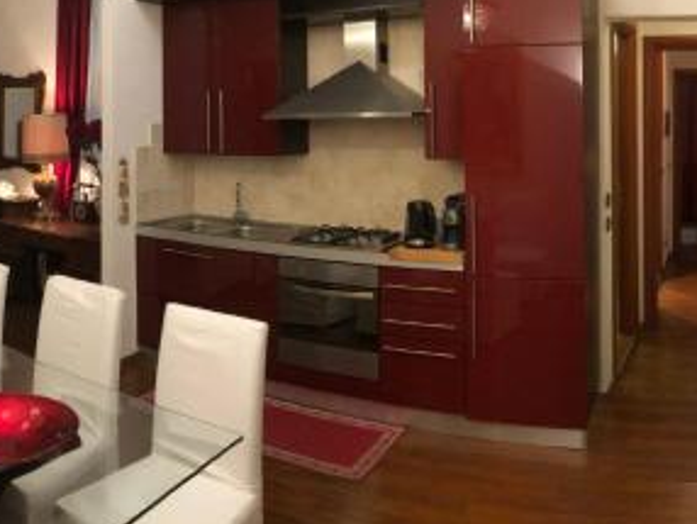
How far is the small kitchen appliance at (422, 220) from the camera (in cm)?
358.2
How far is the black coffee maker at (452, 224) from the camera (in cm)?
345.3
